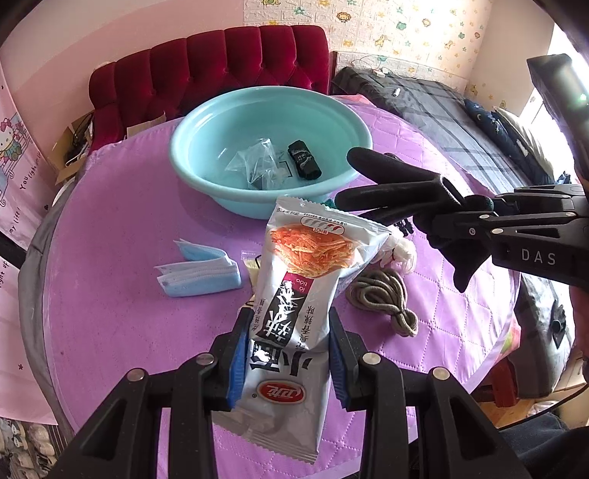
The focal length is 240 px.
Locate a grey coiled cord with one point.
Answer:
(382,299)

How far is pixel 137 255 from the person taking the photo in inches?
10.90

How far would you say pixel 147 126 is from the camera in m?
0.863

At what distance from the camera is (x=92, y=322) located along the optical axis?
0.217 metres

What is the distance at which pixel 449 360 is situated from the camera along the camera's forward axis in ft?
0.755

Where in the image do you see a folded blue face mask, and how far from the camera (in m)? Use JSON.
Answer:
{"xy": [198, 274], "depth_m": 0.236}

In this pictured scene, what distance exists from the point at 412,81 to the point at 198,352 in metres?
1.864

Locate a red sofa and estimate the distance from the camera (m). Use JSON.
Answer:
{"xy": [214, 69], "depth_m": 0.862}

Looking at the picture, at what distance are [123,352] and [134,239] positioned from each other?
162 millimetres

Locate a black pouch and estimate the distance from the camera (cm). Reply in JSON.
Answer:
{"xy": [305, 161], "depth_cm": 35.6}

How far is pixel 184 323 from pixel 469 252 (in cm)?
29.5

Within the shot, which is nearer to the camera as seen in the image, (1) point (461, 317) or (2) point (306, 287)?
(2) point (306, 287)

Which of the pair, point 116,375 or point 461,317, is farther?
point 461,317

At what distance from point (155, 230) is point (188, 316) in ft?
0.459

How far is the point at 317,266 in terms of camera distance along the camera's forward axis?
0.383 feet

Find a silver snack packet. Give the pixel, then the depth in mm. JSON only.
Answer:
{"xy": [302, 295], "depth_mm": 106}

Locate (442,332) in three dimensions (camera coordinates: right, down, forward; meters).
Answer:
(0.197, 0.118, 0.249)

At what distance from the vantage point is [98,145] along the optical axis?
2.376 ft

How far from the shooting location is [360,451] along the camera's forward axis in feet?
0.578

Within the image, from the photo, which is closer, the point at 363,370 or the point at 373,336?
the point at 363,370

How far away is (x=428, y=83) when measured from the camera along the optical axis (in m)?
1.292

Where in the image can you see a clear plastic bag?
(258, 161)

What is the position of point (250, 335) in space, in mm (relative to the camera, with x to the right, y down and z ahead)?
(-19, 41, 94)
